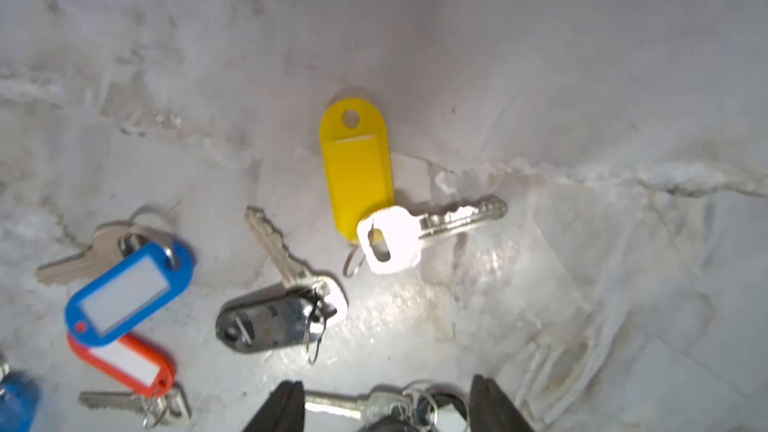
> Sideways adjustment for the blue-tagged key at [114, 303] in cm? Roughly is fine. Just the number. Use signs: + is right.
-10
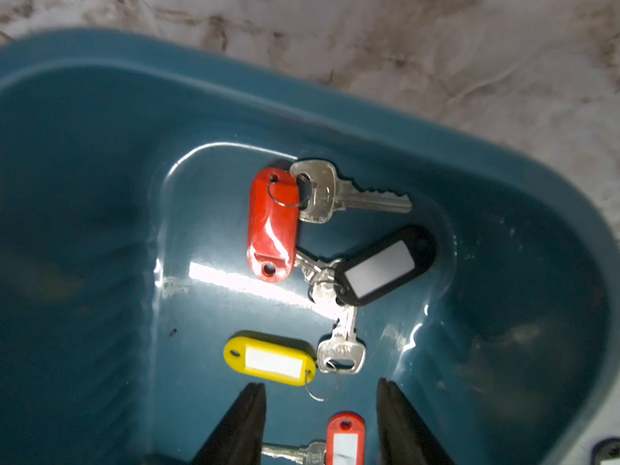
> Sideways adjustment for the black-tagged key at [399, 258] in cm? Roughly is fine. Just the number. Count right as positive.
+3
